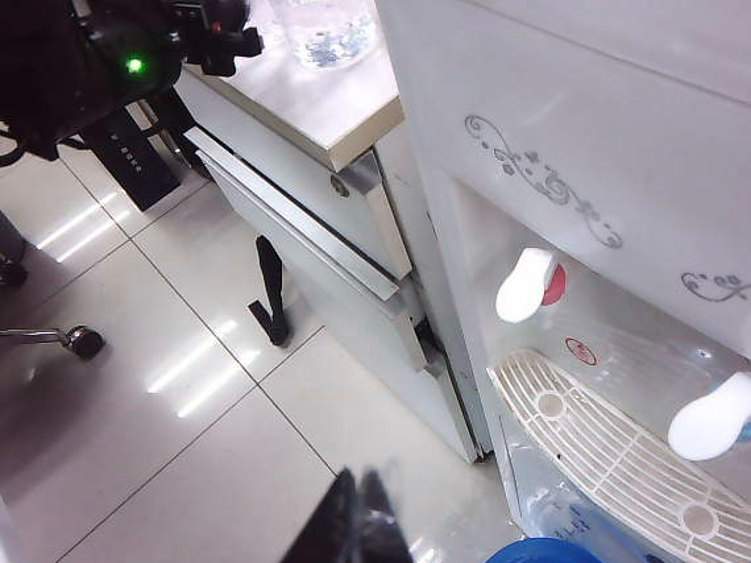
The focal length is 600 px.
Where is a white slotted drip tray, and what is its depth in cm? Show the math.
Pixel: (627, 470)
Edge pixels: (607, 511), (658, 439)
Size in pixels = √((658 − 607)² + (511 − 439)²) = 88 px
True size ≈ 6.2 cm
Distance = focal length × true size / size in pixels = 600 × 6.2 / 88 = 42.3 cm
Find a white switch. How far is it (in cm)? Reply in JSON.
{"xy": [706, 426], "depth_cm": 22.1}
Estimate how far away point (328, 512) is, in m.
0.08
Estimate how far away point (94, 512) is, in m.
1.23
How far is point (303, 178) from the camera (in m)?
0.60
